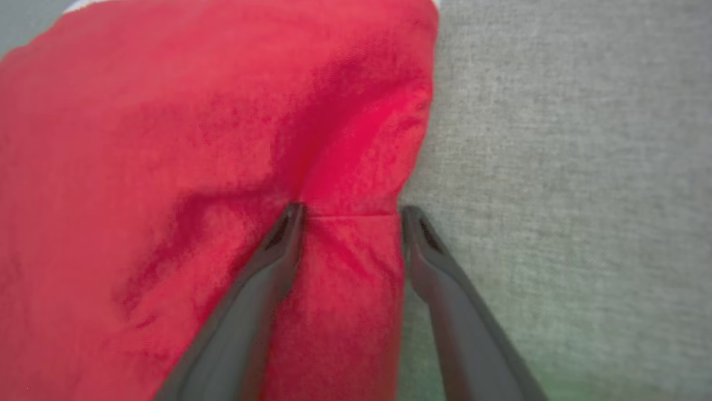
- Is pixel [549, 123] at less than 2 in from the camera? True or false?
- false
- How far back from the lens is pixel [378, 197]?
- about 3.7 in
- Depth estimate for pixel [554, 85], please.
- about 3.5 in
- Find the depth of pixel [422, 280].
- about 3.1 in
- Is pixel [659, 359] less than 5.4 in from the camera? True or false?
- true
